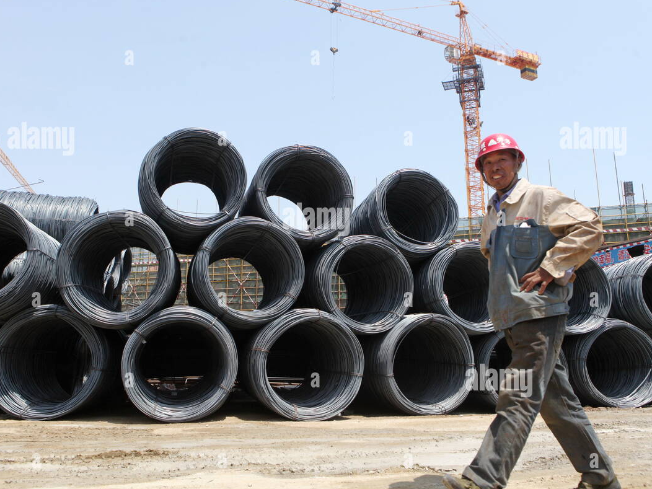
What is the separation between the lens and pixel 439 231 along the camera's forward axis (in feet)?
25.3

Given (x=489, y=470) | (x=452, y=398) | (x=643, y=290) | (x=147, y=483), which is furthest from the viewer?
(x=643, y=290)

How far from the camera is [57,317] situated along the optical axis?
20.7ft

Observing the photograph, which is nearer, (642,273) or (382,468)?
(382,468)

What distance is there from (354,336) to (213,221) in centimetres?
239

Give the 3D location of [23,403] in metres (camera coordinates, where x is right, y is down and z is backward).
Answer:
(-3.77, 1.98, -6.27)

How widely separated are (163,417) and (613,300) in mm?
6830

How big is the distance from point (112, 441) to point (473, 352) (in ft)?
15.8

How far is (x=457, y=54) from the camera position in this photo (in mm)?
43513

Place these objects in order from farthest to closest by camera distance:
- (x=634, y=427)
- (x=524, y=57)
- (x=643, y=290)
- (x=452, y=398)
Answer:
(x=524, y=57)
(x=643, y=290)
(x=452, y=398)
(x=634, y=427)

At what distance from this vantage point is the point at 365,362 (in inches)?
286

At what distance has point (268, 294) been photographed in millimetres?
8180

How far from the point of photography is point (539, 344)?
2.53 metres

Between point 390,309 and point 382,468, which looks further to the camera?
point 390,309

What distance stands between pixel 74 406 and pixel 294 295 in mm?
2986

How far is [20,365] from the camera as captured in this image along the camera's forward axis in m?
6.87

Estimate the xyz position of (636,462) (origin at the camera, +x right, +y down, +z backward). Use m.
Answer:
(2.27, 1.59, -3.76)

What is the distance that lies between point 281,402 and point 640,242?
13245mm

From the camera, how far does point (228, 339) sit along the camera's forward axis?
623 cm

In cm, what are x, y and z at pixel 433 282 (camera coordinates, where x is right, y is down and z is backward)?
(152, 53, -723)

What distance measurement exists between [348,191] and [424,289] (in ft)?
5.87

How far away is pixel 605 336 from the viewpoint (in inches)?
320

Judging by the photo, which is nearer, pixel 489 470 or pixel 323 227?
pixel 489 470
